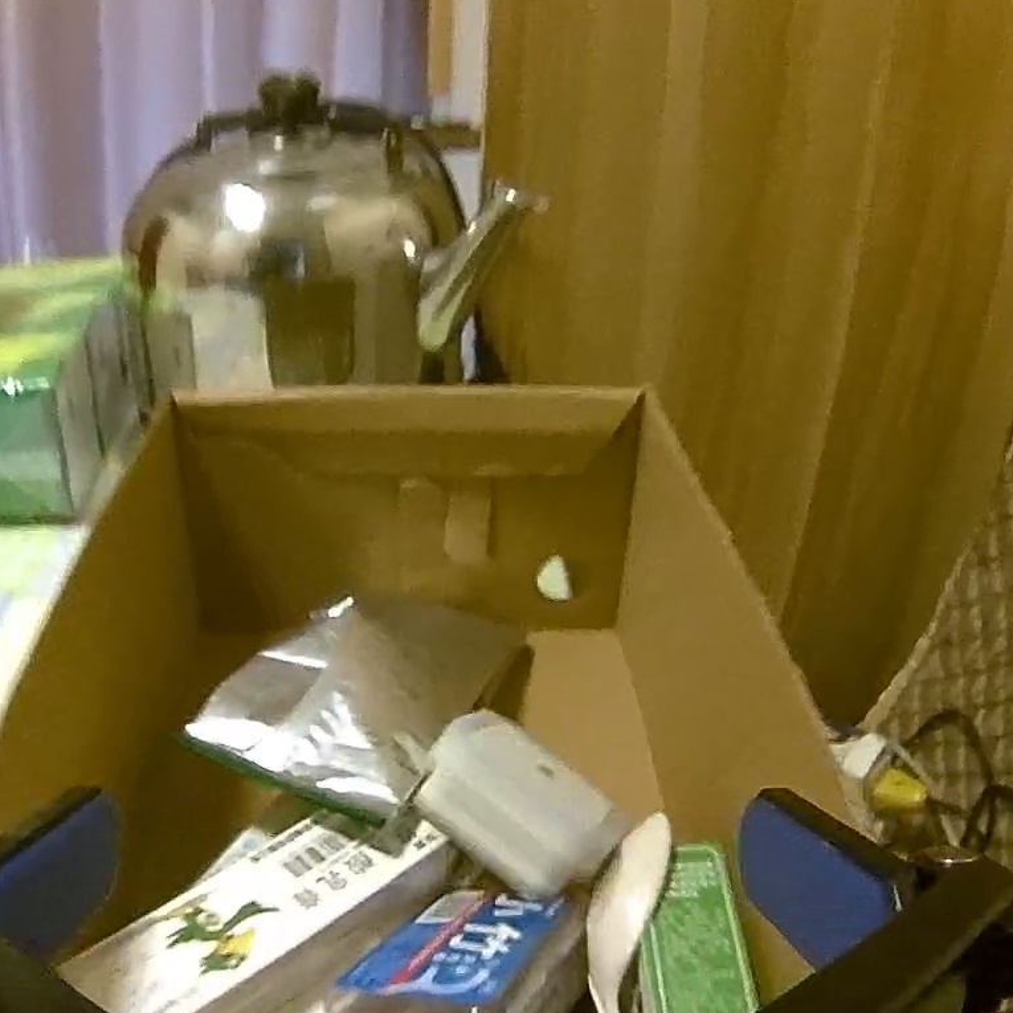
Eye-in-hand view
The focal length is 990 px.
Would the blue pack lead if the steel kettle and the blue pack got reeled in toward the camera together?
yes
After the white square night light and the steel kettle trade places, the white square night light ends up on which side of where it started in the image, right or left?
left
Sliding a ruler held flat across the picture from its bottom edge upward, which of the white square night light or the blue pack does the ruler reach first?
the blue pack
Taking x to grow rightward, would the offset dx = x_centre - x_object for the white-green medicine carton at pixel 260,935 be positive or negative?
positive
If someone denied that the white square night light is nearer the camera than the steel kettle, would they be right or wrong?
wrong
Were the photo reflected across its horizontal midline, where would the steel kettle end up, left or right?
left
